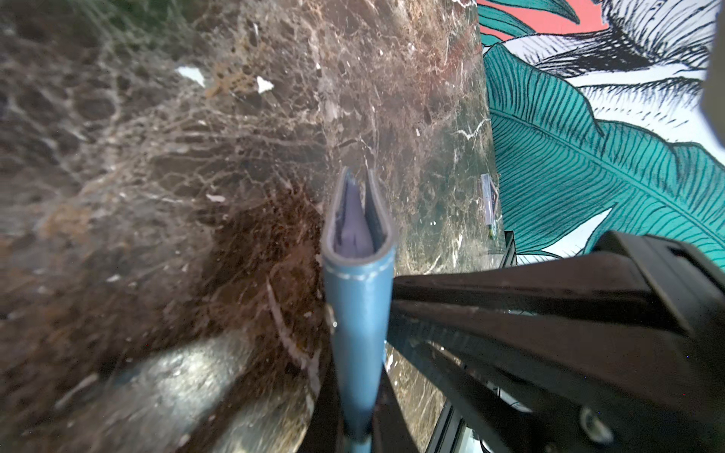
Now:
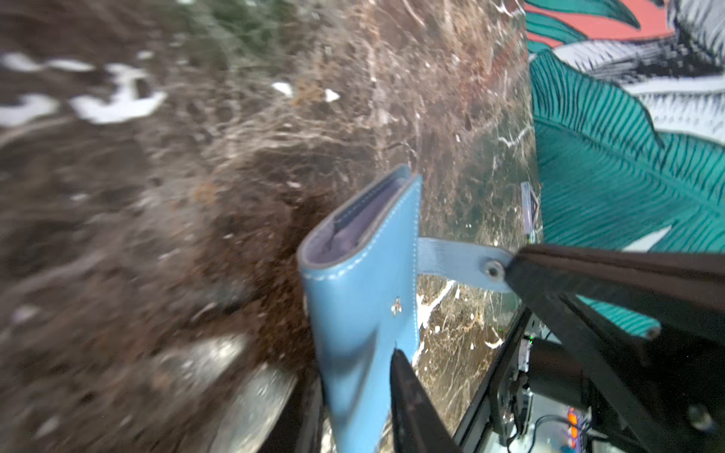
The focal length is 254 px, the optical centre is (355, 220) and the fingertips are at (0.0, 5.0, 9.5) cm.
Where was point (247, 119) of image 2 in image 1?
[136, 115]
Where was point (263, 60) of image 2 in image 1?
[158, 36]
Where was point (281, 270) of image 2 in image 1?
[202, 310]
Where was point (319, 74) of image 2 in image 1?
[245, 58]
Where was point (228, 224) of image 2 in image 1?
[113, 261]
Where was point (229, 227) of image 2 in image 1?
[115, 265]
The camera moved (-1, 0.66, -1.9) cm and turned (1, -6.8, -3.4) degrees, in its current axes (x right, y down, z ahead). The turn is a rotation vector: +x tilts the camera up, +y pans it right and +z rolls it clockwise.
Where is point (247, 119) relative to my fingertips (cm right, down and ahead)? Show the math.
Same point in image 1: (136, 115)
Lens distortion: small
Corrected for the turn = (136, 115) rotated by (-1, 6.8, 3.4) degrees = (191, 118)
Parallax in x = 191 - 247 = -56 px
Pixels from centre = 191 - 355 = -164 px
Depth = (focal length * move right - pixels from centre * move ahead) / parallax = (254 * (-1) - (-164) * (-1.9)) / (-56) = (-254 - 311.6) / (-56) = -565.6 / (-56) = 10.1 cm
Right of the camera ≈ -4.3 cm
Down from the camera ≈ -3.8 cm
Offset = (right, down, depth) - fingertips = (-4.3, -3.8, 10.1) - (0.0, 5.0, 9.5) = (-4.3, -8.8, 0.6) cm
Between the fingers? no
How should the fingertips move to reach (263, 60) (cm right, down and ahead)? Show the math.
Same point in image 1: (158, 36)
Lens distortion: small
Corrected for the turn = (158, 36) rotated by (-1, 6.8, 3.4) degrees = (214, 47)
Parallax in x = 214 - 263 = -49 px
Pixels from centre = 214 - 355 = -141 px
Depth = (focal length * move right - pixels from centre * move ahead) / parallax = (254 * (-1) - (-141) * (-1.9)) / (-49) = (-254 - 267.9) / (-49) = -521.9 / (-49) = 10.7 cm
Right of the camera ≈ -3.9 cm
Down from the camera ≈ -6.3 cm
Offset = (right, down, depth) - fingertips = (-3.9, -6.3, 10.7) - (0.0, 5.0, 9.5) = (-3.9, -11.3, 1.2) cm
Between the fingers? no
